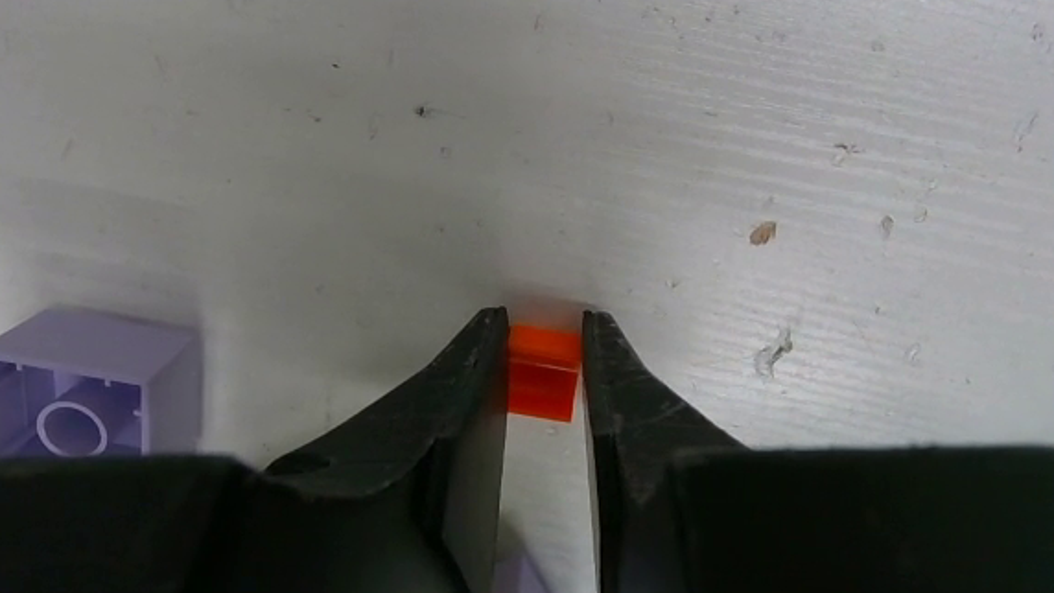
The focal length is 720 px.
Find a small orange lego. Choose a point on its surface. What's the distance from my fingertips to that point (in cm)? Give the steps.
Where the fingertips would meet: at (542, 326), depth ≈ 14.9 cm
Small orange lego: at (542, 356), depth ≈ 14.4 cm
Ahead = object depth - fingertip depth = 14.4 - 14.9 = -0.5 cm
Right of the fingertips ≈ 0.0 cm
Down from the fingertips ≈ 0.5 cm
Total distance = √(ahead² + right² + down²) = √((-0.5)² + 0.0² + 0.5²) = 0.7 cm
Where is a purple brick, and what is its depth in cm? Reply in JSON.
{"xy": [76, 383], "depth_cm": 13.8}
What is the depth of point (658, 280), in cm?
14.7
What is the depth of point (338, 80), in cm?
13.4
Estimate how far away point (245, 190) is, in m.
0.141
